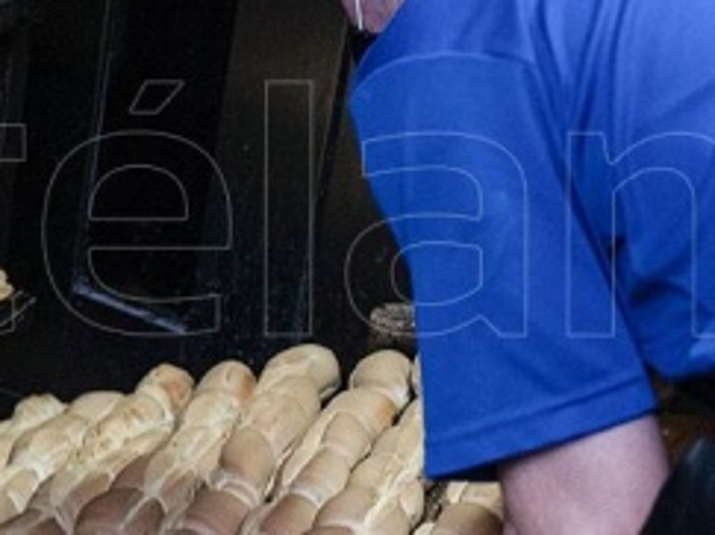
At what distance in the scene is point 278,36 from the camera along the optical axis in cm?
417

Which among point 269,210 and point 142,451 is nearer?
point 142,451

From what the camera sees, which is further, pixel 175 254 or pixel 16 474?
pixel 175 254

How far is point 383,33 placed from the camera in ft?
7.38

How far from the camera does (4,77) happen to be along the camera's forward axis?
3747mm

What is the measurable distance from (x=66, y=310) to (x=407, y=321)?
903 millimetres

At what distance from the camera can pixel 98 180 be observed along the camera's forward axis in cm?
438

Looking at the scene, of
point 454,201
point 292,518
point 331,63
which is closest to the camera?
point 454,201

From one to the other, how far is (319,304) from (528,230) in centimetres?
230

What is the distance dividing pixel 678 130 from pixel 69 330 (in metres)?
2.71

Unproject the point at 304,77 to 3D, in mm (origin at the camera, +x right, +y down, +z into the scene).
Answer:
(-116, -417, 4164)

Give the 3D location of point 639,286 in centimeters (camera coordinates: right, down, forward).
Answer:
(32, 2, 215)

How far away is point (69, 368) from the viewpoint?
4573 millimetres

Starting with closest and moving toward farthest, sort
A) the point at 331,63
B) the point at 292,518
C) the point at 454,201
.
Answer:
the point at 454,201, the point at 292,518, the point at 331,63

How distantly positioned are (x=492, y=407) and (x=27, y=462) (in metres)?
1.57

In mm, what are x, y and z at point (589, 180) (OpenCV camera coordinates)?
(260, -97, 2117)

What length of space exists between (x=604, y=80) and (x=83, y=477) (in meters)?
1.58

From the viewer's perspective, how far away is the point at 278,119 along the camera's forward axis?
13.9ft

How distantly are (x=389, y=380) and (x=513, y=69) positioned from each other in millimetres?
1700

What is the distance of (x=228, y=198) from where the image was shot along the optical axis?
4351mm

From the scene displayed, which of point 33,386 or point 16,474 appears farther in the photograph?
point 33,386

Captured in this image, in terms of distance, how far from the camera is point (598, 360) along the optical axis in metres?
2.04

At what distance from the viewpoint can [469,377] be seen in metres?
2.07
